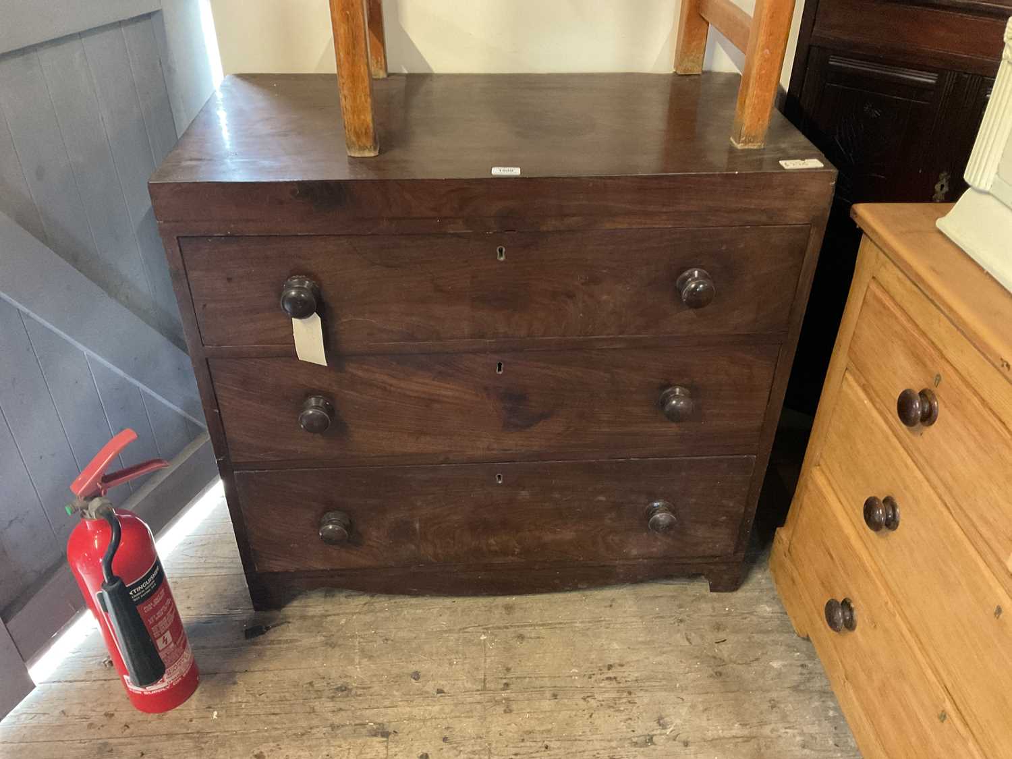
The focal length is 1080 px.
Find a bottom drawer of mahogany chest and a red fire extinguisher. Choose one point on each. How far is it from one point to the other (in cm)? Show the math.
Bottom drawer of mahogany chest: pixel (494, 513), depth: about 191.2 cm
Red fire extinguisher: pixel (129, 587), depth: about 172.4 cm
Offset in the image plane: about 58.6 cm
Depth offset = 191.2 - 172.4 = 18.8 cm
Total distance = sqrt(offset in the image plane^2 + depth offset^2) = sqrt(58.6^2 + 18.8^2) = 61.5 cm
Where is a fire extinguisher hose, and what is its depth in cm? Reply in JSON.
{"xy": [127, 617], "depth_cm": 172.8}
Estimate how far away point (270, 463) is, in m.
1.81
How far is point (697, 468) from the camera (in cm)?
187.2
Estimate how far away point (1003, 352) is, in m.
1.35
